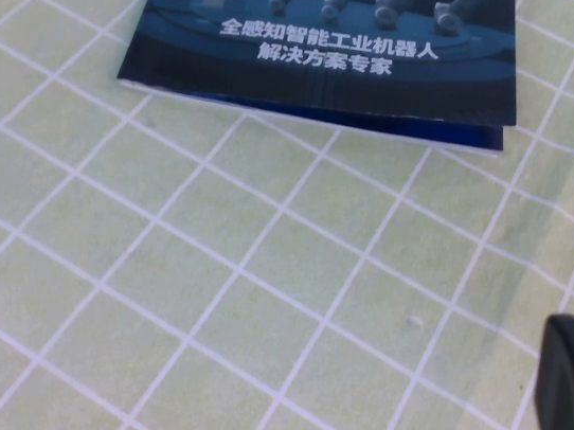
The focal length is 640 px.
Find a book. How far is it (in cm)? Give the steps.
Position in the image: (359, 24)
Edge pixels: (133, 35), (514, 35)
Span in pixels = 514 - 133 = 381 px
Actual span ≈ 21.5 cm
Distance = focal length × actual span / span in pixels = 640 × 21.5 / 381 = 36.1 cm
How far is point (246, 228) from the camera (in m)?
0.315
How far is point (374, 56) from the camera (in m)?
0.358
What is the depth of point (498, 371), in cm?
29.8
